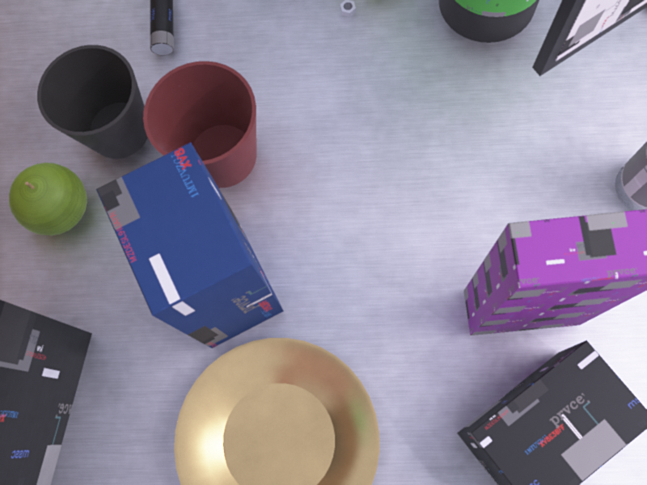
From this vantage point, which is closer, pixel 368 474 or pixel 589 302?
pixel 589 302

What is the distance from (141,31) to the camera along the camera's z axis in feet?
2.114

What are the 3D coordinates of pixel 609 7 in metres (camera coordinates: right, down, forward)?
(0.169, -0.139, 0.407)

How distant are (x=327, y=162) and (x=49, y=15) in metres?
0.307

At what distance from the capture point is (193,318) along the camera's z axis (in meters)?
0.454

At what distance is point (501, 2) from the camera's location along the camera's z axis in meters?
0.561

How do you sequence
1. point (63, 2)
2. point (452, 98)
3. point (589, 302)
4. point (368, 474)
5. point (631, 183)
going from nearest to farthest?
point (589, 302)
point (368, 474)
point (631, 183)
point (452, 98)
point (63, 2)

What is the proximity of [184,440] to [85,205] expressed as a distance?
211 mm

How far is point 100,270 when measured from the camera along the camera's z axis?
0.584 m

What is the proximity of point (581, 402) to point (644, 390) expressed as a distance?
0.103m

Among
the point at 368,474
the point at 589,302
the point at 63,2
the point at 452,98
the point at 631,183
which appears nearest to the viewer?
the point at 589,302

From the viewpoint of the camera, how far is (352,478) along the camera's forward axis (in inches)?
20.25

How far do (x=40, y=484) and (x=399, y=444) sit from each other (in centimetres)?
27.4

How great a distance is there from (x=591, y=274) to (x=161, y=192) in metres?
0.254

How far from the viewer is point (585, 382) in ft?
1.518

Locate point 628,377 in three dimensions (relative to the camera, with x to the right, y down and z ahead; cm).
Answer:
(23.6, 10.4, 53.4)

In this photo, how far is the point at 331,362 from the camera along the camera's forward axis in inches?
21.03

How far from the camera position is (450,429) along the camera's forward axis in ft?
1.744

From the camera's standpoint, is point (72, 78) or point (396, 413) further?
point (72, 78)

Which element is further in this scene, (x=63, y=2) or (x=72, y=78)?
(x=63, y=2)

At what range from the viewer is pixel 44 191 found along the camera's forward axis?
547mm

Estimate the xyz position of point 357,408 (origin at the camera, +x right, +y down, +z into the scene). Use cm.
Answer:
(2.6, 12.7, 52.6)

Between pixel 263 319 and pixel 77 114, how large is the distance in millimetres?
242
